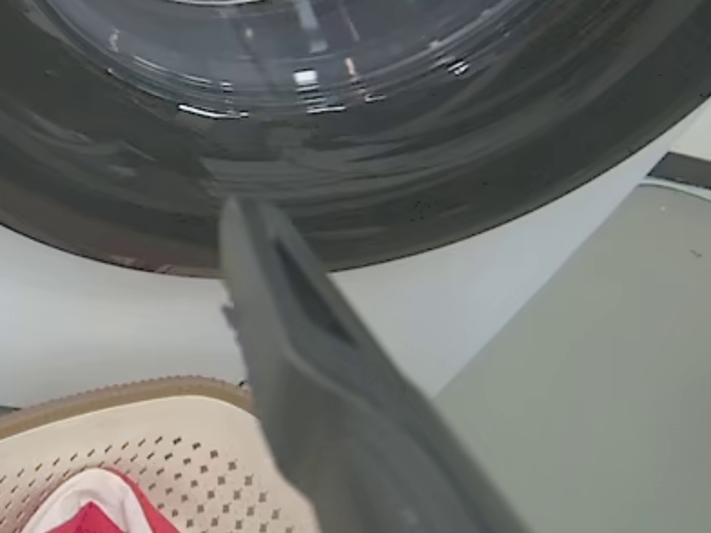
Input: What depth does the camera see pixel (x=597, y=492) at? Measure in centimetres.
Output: 93.5 cm
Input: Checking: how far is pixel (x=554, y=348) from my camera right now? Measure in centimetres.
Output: 105.0 cm
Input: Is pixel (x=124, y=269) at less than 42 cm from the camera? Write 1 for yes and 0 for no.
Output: 0
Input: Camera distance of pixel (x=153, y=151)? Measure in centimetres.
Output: 45.7 cm
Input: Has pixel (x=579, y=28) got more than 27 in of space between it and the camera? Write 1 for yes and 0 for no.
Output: 0
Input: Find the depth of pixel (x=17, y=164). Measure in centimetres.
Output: 42.7 cm
